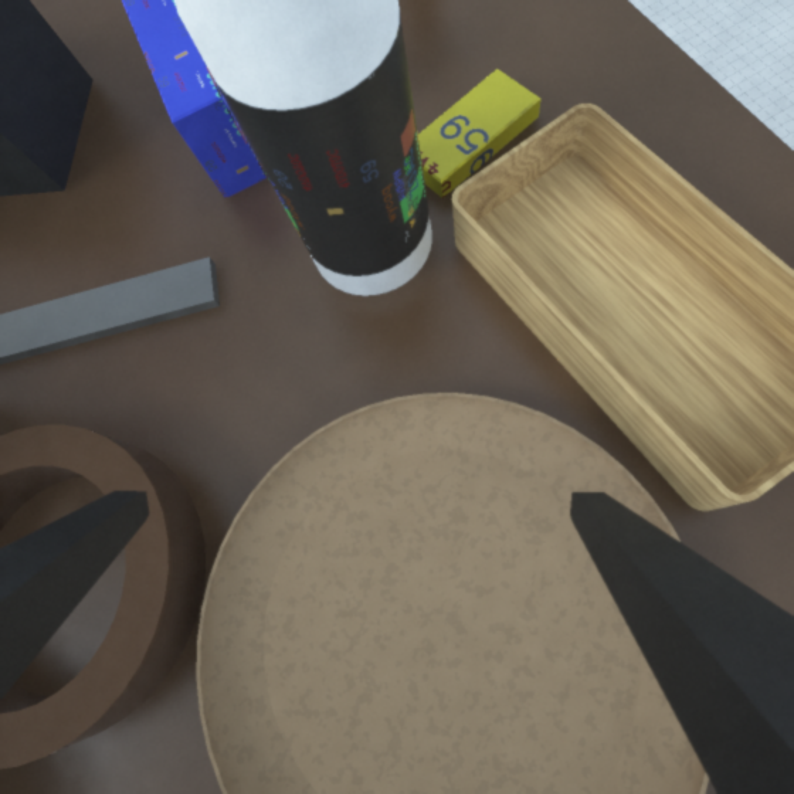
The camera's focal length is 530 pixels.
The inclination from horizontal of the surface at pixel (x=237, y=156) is 90°.
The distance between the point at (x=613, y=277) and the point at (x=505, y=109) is 3 inches.
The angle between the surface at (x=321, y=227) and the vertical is 0°.
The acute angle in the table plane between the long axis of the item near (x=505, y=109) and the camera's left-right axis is 41°.
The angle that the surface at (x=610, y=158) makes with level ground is 90°.
